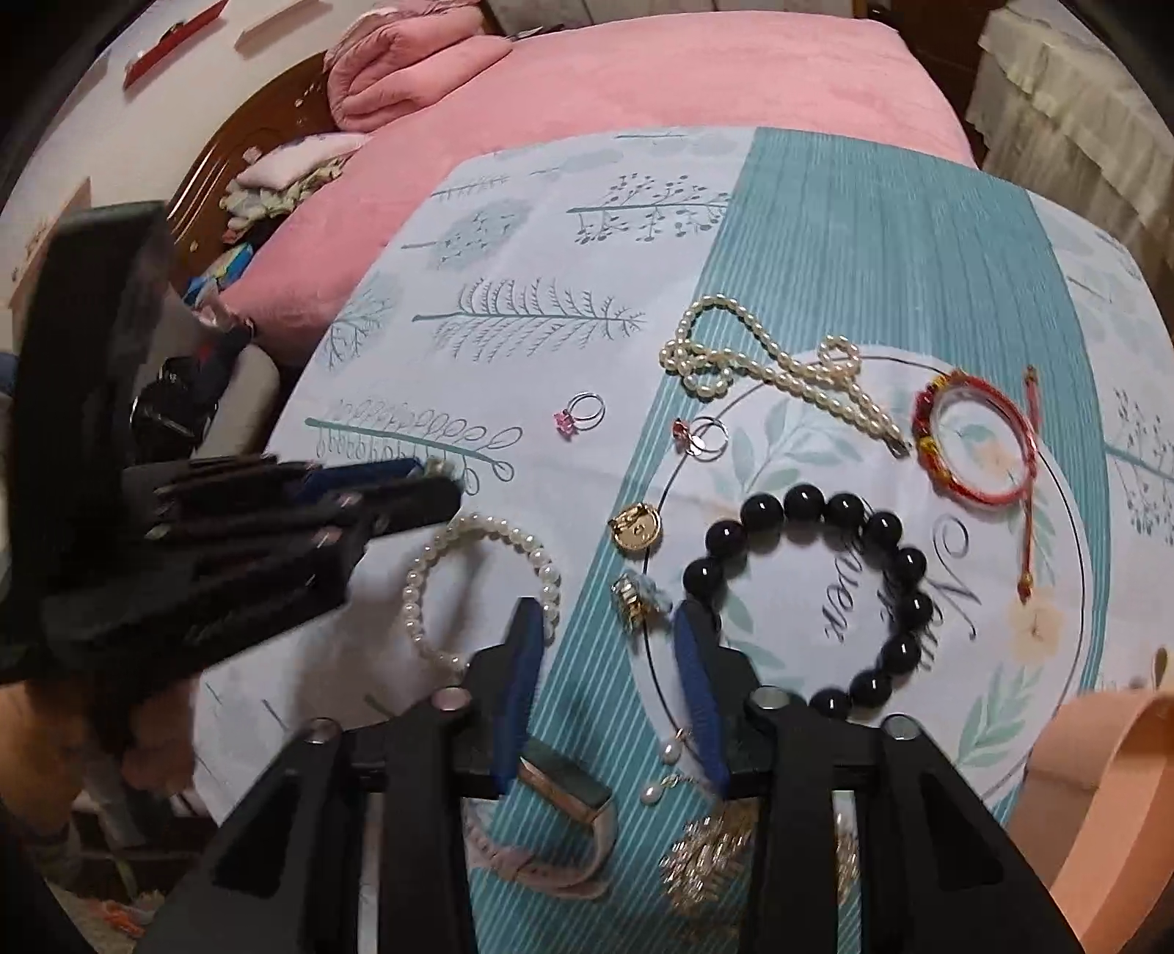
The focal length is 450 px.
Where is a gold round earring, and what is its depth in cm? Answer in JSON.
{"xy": [635, 527], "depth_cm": 16.9}
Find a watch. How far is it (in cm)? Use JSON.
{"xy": [558, 830], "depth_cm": 14.2}
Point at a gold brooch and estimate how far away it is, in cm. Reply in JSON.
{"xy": [712, 859], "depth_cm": 11.3}
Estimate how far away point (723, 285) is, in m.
0.201
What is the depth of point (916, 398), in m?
0.155
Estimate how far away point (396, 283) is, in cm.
29.3
